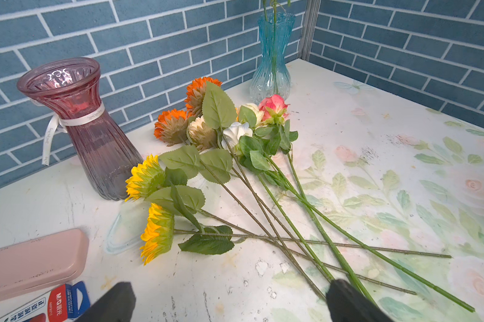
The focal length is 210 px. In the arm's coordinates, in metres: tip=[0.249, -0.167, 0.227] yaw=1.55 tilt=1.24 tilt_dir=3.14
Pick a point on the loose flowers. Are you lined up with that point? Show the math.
Loose flowers: at (228, 147)
Where the gripper would land, going straight down: below the image
Offset right in the image ~ -0.010 m
Offset up in the image ~ 0.287 m
Image right, in the arm's axes = (cos(yaw), sin(yaw)) = (cos(1.55), sin(1.55)) = (0.021, 1.000)
Image up, in the arm's axes = (-sin(yaw), cos(yaw)) = (-1.000, 0.021)
Move = offset right * image right + offset up * image up = -0.010 * (0.021, 1.000) + 0.287 * (-1.000, 0.021) = (-0.287, -0.004) m
Target = tip + move = (0.249, -0.167) + (-0.287, -0.004) = (-0.038, -0.171) m
Distance to move = sqrt((-0.287)**2 + (-0.004)**2) = 0.287 m
Lined up (within 0.02 m)? 0.287 >= 0.02, so no
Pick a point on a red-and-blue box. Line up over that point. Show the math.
Red-and-blue box: at (47, 312)
Where the gripper would land, going straight down: below the image
Offset right in the image ~ -0.247 m
Offset up in the image ~ 0.029 m
Image right, in the arm's axes = (cos(yaw), sin(yaw)) = (cos(1.55), sin(1.55)) = (0.021, 1.000)
Image up, in the arm's axes = (-sin(yaw), cos(yaw)) = (-1.000, 0.021)
Move = offset right * image right + offset up * image up = -0.247 * (0.021, 1.000) + 0.029 * (-1.000, 0.021) = (-0.034, -0.246) m
Target = tip + move = (0.249, -0.167) + (-0.034, -0.246) = (0.215, -0.413) m
Distance to move = sqrt((-0.034)**2 + (-0.246)**2) = 0.248 m
Lined up before moving (within 0.02 m)? 0.248 >= 0.02, so no
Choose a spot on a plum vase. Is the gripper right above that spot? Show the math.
Plum vase: at (92, 147)
Where the gripper would land, going straight down: below the image
Offset right in the image ~ -0.223 m
Offset up in the image ~ 0.217 m
Image right, in the arm's axes = (cos(yaw), sin(yaw)) = (cos(1.55), sin(1.55)) = (0.021, 1.000)
Image up, in the arm's axes = (-sin(yaw), cos(yaw)) = (-1.000, 0.021)
Move = offset right * image right + offset up * image up = -0.223 * (0.021, 1.000) + 0.217 * (-1.000, 0.021) = (-0.222, -0.218) m
Target = tip + move = (0.249, -0.167) + (-0.222, -0.218) = (0.027, -0.385) m
Distance to move = sqrt((-0.222)**2 + (-0.218)**2) = 0.311 m
Lined up (within 0.02 m)? 0.311 >= 0.02, so no
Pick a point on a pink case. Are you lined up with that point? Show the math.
Pink case: at (18, 265)
Where the gripper would land, going straight down: below the image
Offset right in the image ~ -0.318 m
Offset up in the image ~ 0.082 m
Image right, in the arm's axes = (cos(yaw), sin(yaw)) = (cos(1.55), sin(1.55)) = (0.021, 1.000)
Image up, in the arm's axes = (-sin(yaw), cos(yaw)) = (-1.000, 0.021)
Move = offset right * image right + offset up * image up = -0.318 * (0.021, 1.000) + 0.082 * (-1.000, 0.021) = (-0.089, -0.316) m
Target = tip + move = (0.249, -0.167) + (-0.089, -0.316) = (0.160, -0.483) m
Distance to move = sqrt((-0.089)**2 + (-0.316)**2) = 0.328 m
Lined up (within 0.02 m)? 0.328 >= 0.02, so no
